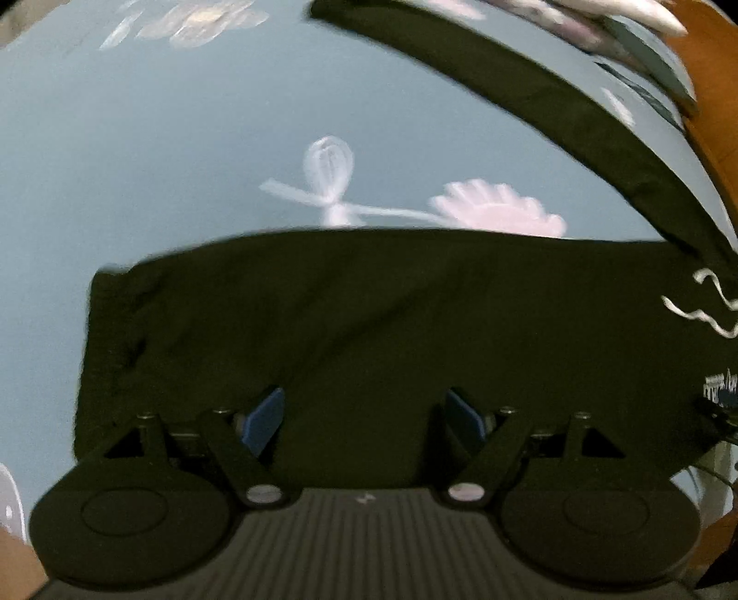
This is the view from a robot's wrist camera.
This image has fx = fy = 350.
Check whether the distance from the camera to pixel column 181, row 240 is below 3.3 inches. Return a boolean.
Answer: false
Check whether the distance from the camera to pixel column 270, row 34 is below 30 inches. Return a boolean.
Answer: true
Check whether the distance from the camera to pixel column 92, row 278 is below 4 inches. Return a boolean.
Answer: false
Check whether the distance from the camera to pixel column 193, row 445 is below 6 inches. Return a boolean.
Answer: true
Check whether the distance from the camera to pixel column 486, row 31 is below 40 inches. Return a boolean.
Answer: true
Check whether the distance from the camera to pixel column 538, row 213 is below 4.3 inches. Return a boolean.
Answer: false
